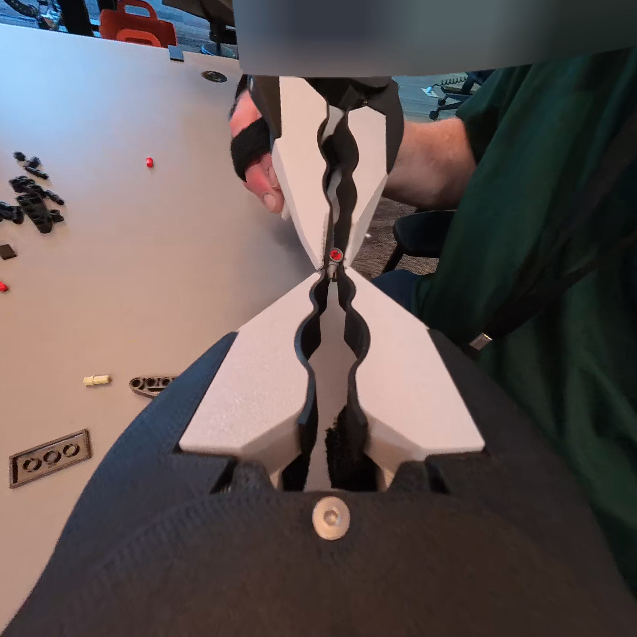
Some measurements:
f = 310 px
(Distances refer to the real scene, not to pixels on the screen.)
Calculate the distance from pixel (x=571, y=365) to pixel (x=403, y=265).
1.232 m
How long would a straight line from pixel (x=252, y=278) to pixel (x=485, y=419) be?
0.223 m
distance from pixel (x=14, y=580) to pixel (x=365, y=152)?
0.258 m
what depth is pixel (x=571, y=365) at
0.186 m
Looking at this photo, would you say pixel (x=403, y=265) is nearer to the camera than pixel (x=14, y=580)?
no
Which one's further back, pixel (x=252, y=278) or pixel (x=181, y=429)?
pixel (x=252, y=278)
